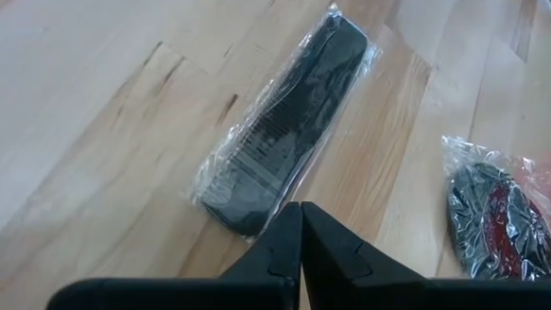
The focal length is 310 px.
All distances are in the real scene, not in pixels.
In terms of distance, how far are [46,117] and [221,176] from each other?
0.063 meters

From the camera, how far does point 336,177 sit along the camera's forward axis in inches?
5.78

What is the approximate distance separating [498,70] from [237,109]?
21.2cm

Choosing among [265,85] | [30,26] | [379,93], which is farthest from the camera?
[379,93]

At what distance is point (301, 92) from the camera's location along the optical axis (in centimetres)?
14.8

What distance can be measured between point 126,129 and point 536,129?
0.285 metres

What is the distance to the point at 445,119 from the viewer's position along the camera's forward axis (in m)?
0.191

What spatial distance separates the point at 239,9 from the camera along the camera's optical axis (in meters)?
0.143

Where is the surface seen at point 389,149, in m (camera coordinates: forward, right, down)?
(0.165, 0.062, -0.003)

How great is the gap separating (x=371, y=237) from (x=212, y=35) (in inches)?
4.72

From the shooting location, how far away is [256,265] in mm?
61

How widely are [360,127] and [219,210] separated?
0.085 metres

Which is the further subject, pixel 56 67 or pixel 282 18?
pixel 282 18

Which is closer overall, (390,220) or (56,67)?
(56,67)

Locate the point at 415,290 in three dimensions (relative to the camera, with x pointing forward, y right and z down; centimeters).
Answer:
(3.6, 1.7, 1.6)

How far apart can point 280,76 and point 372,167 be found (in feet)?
0.217

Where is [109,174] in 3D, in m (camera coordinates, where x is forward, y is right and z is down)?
(0.107, -0.058, 0.007)

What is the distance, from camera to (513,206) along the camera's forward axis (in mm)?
189

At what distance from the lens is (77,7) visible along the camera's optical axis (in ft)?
0.373

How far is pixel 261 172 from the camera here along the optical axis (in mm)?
131

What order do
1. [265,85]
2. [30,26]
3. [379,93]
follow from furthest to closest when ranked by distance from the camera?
[379,93] > [265,85] > [30,26]

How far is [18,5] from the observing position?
0.347 feet

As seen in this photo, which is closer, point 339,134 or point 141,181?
point 141,181
